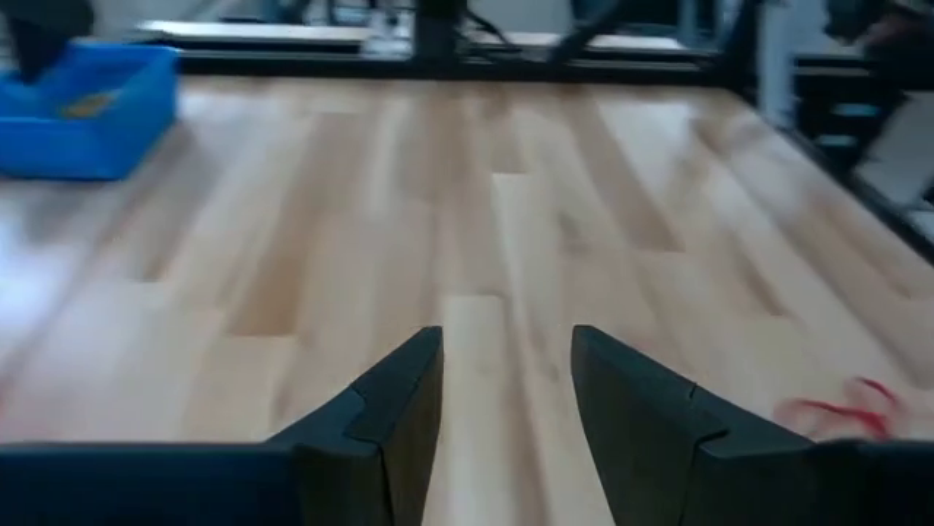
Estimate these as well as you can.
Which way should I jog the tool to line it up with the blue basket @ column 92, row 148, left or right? Left for the blue basket @ column 92, row 148.
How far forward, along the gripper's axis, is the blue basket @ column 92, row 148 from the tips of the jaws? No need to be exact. The blue basket @ column 92, row 148 is 26 cm ahead.
